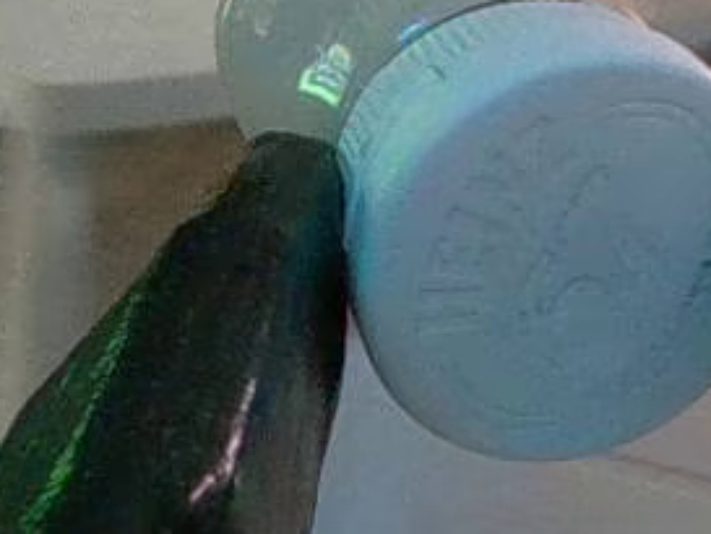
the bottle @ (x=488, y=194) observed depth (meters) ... 0.08
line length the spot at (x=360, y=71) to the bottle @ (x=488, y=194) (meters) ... 0.02
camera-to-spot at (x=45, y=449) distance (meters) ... 0.07
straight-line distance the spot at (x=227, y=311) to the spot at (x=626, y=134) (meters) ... 0.03
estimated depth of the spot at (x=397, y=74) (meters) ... 0.09
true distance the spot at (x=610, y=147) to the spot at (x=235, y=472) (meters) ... 0.04
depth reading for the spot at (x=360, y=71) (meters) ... 0.10
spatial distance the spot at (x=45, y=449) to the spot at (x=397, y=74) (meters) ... 0.04
